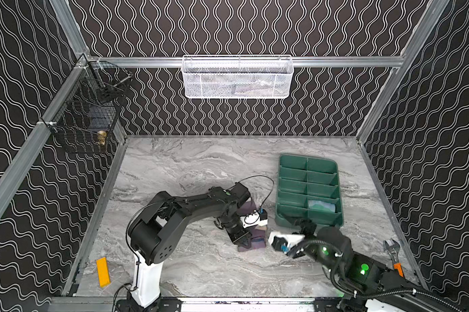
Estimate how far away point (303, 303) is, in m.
0.790
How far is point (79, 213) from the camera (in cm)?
93.3
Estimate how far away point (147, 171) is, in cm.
109.9
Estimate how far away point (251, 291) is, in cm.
80.2
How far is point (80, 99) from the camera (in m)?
0.939
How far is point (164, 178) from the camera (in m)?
1.082
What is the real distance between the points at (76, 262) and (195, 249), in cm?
43.6
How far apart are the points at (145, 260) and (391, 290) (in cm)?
51.9
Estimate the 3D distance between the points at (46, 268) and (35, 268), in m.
0.060
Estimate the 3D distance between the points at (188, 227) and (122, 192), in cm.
32.9
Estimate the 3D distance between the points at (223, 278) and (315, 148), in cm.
72.1
